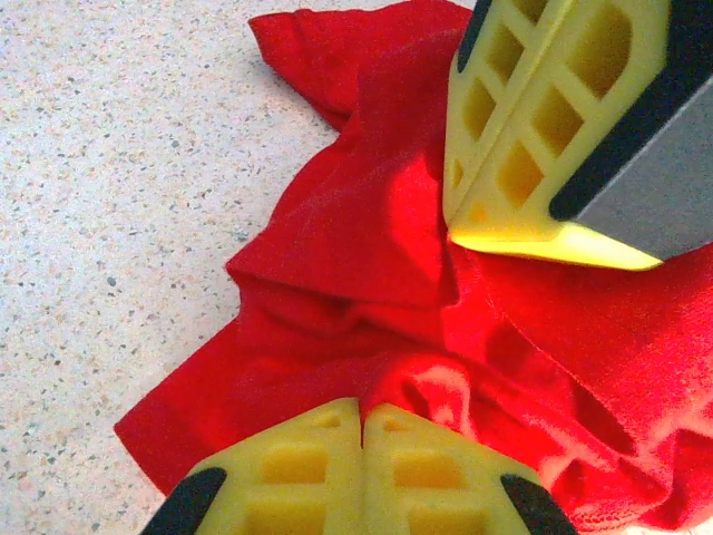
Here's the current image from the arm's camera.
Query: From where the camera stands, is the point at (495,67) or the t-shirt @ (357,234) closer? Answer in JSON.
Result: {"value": "point at (495,67)"}
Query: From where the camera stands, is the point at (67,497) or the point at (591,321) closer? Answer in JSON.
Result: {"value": "point at (591,321)"}
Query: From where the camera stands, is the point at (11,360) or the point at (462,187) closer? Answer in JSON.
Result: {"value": "point at (462,187)"}
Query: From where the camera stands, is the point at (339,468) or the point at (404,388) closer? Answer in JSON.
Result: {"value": "point at (339,468)"}
